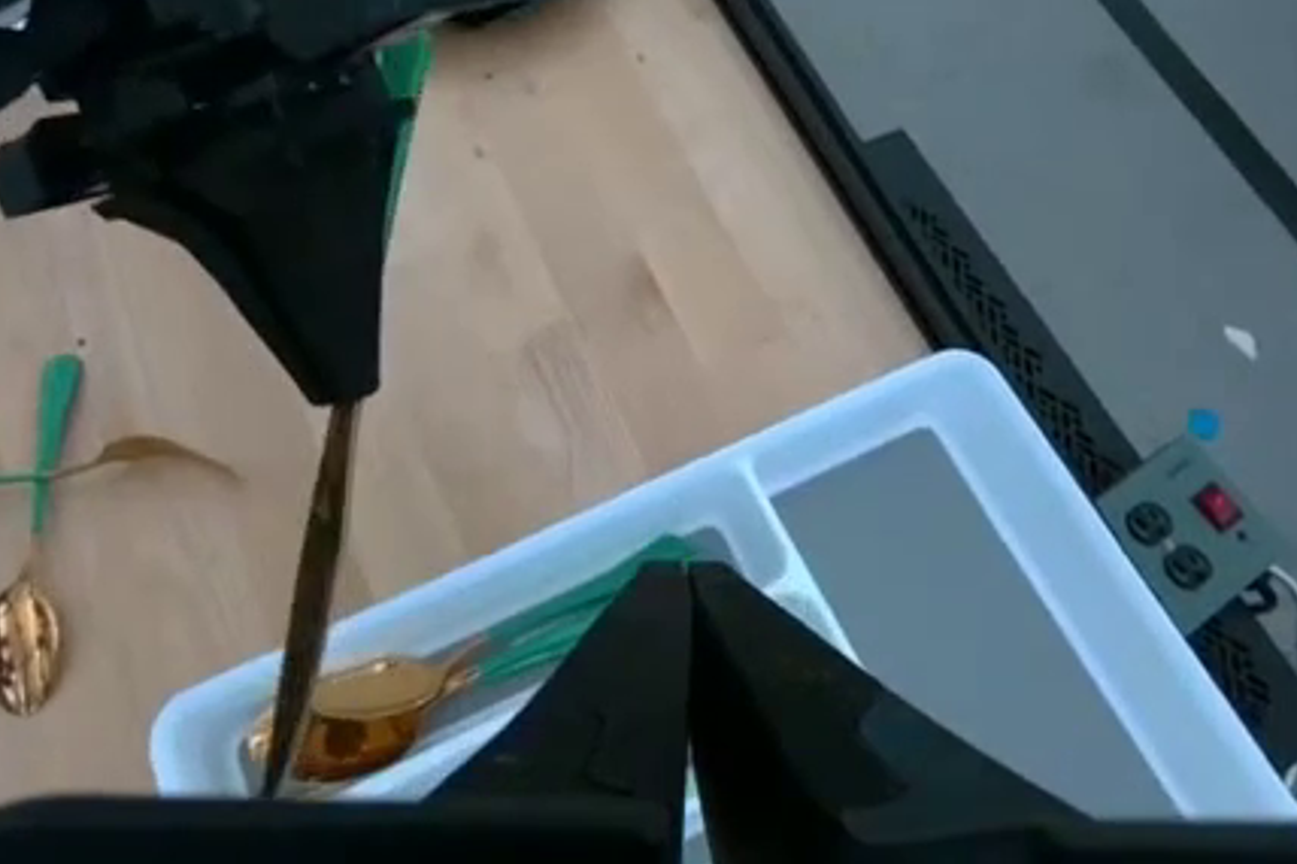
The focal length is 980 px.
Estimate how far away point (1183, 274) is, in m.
1.55
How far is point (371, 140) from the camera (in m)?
0.25
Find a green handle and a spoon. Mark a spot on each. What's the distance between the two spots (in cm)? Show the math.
Green handle: at (65, 365), depth ≈ 47.5 cm
Spoon: at (25, 619), depth ≈ 42.7 cm
Difference in the image plane ≈ 11.5 cm
Depth difference = 47.5 - 42.7 = 4.8 cm
Distance = √(difference in the image plane² + depth difference²) = √(11.5² + 4.8²) = 12.5 cm
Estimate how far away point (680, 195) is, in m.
0.53
